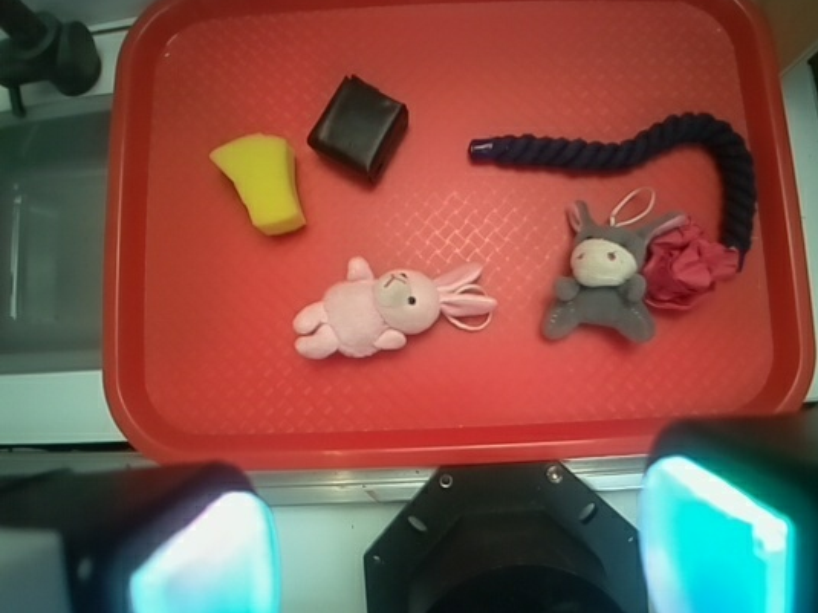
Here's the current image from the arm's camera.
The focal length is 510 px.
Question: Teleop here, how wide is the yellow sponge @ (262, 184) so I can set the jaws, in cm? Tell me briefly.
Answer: The yellow sponge @ (262, 184) is roughly 3.5 centimetres across.

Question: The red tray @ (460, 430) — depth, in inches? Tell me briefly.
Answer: The z-distance from the camera to the red tray @ (460, 430) is 11.2 inches.

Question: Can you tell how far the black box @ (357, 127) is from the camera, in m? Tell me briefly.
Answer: From the lens, the black box @ (357, 127) is about 0.281 metres away.

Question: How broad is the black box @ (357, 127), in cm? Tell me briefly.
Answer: The true width of the black box @ (357, 127) is 4.5 centimetres.

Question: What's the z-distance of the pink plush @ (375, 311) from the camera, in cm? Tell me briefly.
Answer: In this image, the depth of the pink plush @ (375, 311) is roughly 26.3 centimetres.

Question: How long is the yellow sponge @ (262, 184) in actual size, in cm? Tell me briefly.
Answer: At full length, the yellow sponge @ (262, 184) measures close to 6.0 centimetres.

